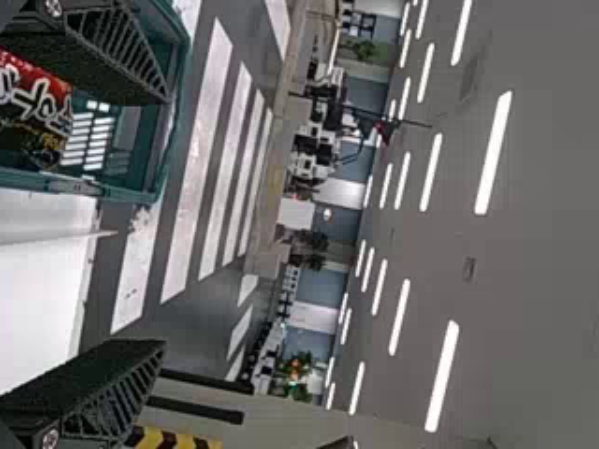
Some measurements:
Which is further off, pixel (x=536, y=240) or pixel (x=292, y=83)?

pixel (x=292, y=83)

What depth does the camera see pixel (x=137, y=141) at (m)? Digits only.

0.48

Nearer to camera: pixel (x=541, y=253), or pixel (x=328, y=68)?

pixel (x=541, y=253)

